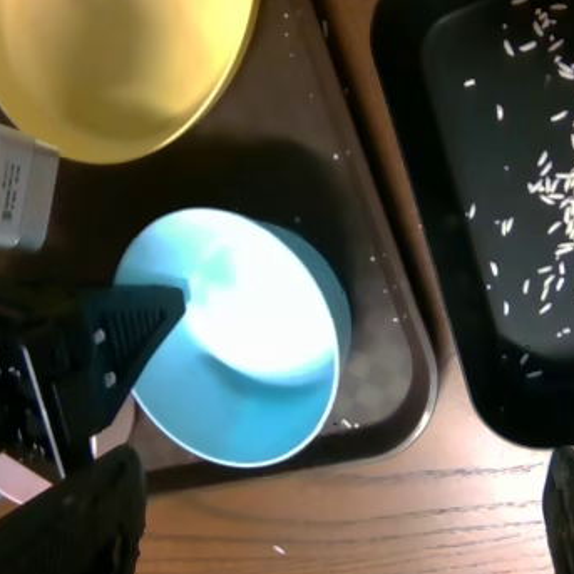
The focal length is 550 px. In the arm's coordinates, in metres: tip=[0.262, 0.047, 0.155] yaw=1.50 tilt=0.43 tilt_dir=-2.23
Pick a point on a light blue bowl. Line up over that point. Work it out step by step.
Light blue bowl: pixel (246, 358)
Going straight down, the gripper lands at: (460, 320)
Error right in the picture ≈ -0.111 m
Error up in the picture ≈ -0.035 m
Picture right, in the arm's axes = (cos(yaw), sin(yaw)) = (cos(1.50), sin(1.50)) = (0.071, 0.997)
Picture up, in the arm's axes = (-sin(yaw), cos(yaw)) = (-0.997, 0.071)
Move = error right * picture right + error up * picture up = -0.111 * (0.071, 0.997) + (-0.035) * (-0.997, 0.071) = (0.027, -0.113) m
Target = tip + move = (0.262, 0.047) + (0.027, -0.113) = (0.289, -0.066) m
Length of the move = sqrt(0.027^2 + (-0.113)^2) = 0.116 m
Lined up already (within 0.02 m)? 0.116 >= 0.02, so no
